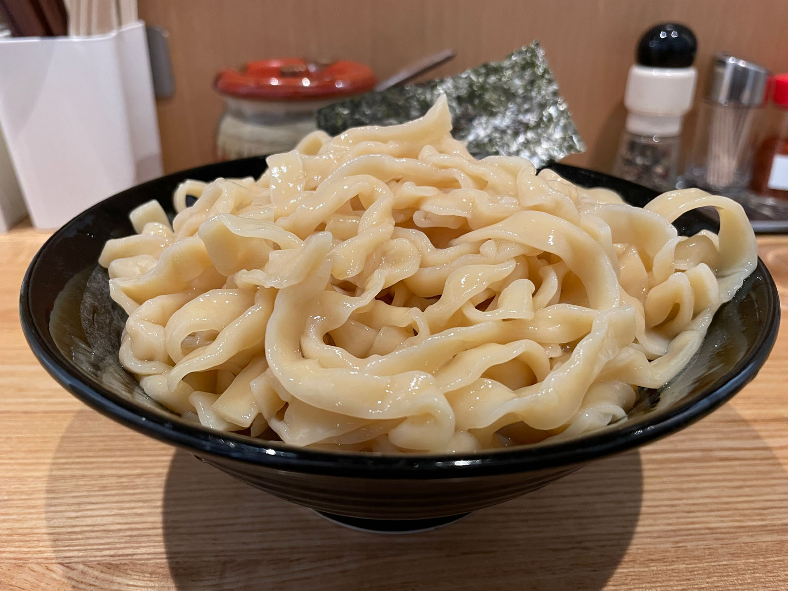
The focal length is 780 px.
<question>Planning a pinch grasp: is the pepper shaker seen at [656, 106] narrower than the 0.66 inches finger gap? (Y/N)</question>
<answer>N</answer>
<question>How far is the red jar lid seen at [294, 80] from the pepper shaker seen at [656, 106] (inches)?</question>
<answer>My estimate is 8 inches.</answer>
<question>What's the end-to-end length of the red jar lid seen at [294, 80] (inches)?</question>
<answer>I'd say 4 inches.</answer>
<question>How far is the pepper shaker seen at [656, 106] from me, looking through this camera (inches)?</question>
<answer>18 inches or so.</answer>
